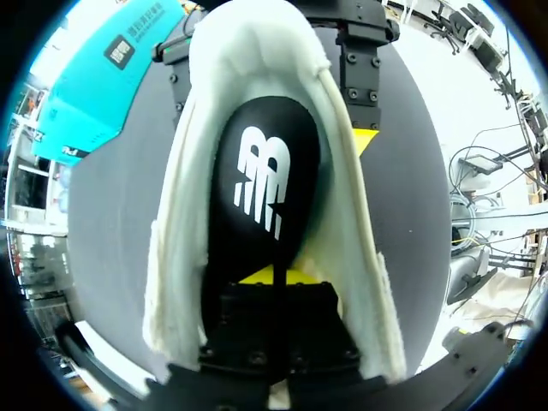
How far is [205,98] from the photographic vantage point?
2.58 inches

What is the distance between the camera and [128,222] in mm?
159

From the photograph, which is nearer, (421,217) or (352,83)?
(352,83)

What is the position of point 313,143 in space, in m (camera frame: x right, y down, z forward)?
(0.019, -0.031, 0.093)

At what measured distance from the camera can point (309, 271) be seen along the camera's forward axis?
103 mm

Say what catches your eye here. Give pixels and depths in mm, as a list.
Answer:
- black insole (266, 180): 102 mm

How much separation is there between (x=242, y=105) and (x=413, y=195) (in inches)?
6.10

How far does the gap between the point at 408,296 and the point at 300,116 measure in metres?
0.176

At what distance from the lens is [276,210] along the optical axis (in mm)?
105

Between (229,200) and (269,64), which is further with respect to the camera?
(229,200)

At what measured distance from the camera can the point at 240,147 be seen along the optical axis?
98 millimetres

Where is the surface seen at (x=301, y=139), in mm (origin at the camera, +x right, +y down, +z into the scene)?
(13, -33, 94)

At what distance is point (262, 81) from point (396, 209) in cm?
13.8

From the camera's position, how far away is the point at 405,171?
0.131 meters

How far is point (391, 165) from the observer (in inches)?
5.26

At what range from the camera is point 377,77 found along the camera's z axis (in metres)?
0.072

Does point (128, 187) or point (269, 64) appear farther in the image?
point (128, 187)

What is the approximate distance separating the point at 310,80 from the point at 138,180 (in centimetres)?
20.4
